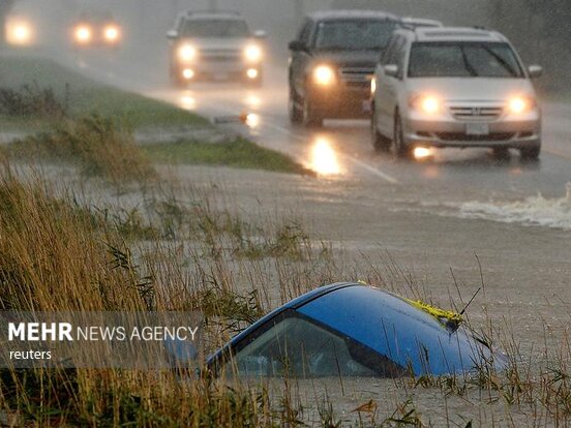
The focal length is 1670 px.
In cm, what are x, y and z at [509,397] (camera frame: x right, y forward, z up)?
(96, 712, -78)

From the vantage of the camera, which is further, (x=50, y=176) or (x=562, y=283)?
(x=50, y=176)

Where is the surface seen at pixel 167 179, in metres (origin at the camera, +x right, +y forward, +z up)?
(-1.24, 17.46, 0.36)

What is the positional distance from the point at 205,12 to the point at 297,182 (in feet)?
83.8

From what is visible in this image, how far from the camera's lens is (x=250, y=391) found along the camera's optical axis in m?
6.48

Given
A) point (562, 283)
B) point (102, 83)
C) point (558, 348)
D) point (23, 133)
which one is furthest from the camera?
point (102, 83)

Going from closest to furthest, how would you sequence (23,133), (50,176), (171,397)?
(171,397), (50,176), (23,133)

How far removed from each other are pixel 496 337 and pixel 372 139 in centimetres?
1524

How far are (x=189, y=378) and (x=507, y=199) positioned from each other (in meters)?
11.5

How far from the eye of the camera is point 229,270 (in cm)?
1086

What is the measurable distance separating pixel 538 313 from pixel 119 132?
10.6 metres

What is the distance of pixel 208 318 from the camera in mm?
8674

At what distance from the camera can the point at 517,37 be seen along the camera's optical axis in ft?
143

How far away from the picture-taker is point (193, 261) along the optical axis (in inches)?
446

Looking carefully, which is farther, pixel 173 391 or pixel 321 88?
pixel 321 88

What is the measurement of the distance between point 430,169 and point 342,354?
1415 centimetres

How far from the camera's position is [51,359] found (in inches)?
278

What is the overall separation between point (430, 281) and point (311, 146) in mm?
13388

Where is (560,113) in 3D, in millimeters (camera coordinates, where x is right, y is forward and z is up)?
(5499, 33439, 2019)

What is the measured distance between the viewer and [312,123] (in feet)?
92.8

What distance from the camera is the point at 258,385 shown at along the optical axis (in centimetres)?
688

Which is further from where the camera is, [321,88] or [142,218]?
[321,88]

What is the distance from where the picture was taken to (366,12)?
96.6ft
